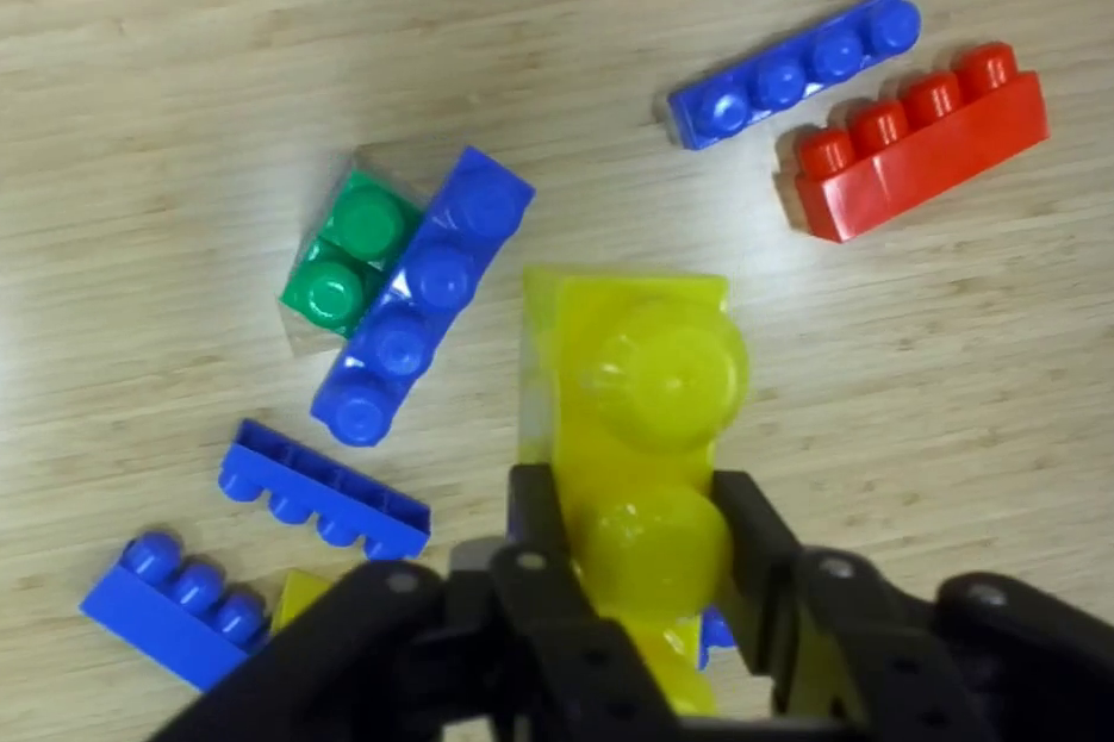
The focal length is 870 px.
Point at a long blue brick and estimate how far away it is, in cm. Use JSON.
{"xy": [165, 603], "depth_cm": 51.6}
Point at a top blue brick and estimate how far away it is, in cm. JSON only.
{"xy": [832, 51], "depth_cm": 44.4}
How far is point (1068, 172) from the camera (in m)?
0.518
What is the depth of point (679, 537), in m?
0.150
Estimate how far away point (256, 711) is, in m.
0.093
